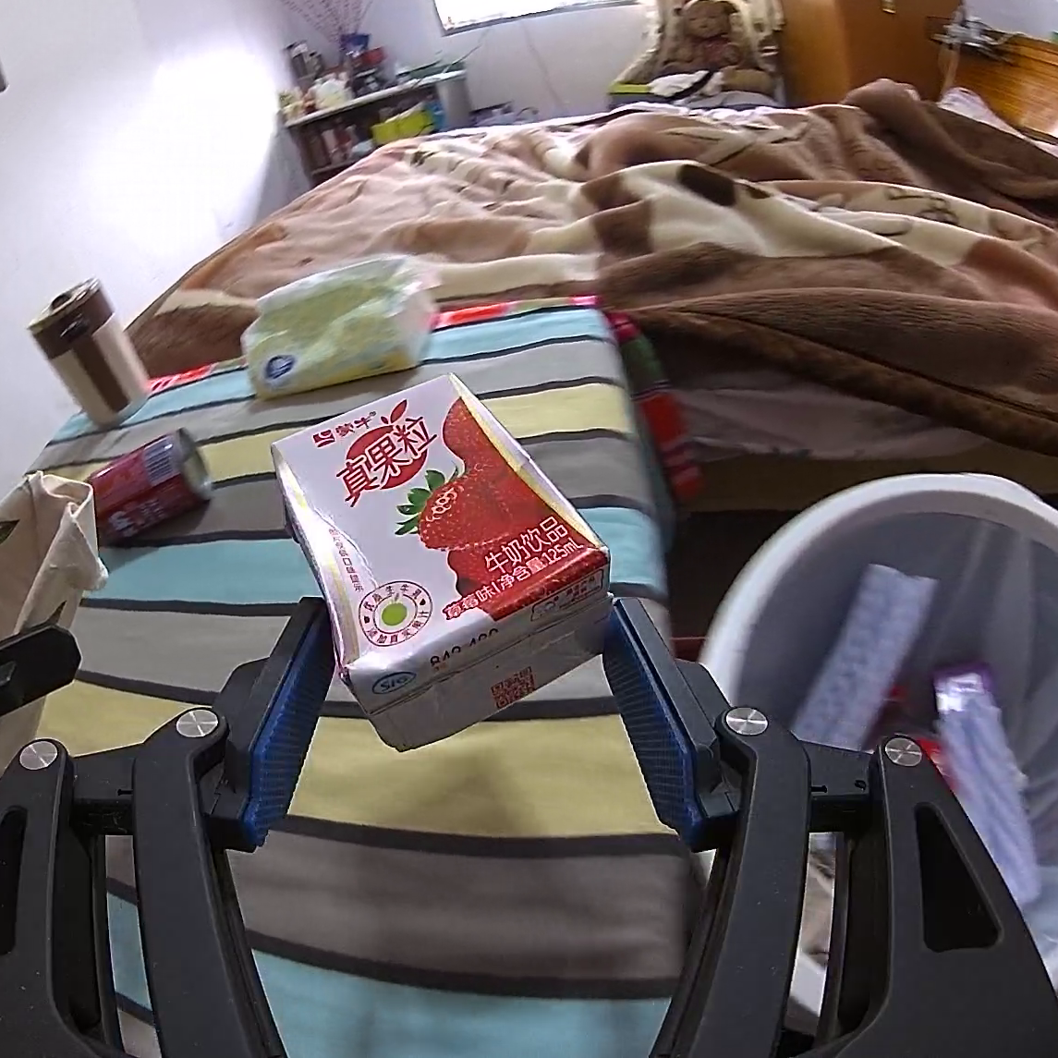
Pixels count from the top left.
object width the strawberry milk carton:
4.9 centimeters.
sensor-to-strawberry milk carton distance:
10.1 centimeters.
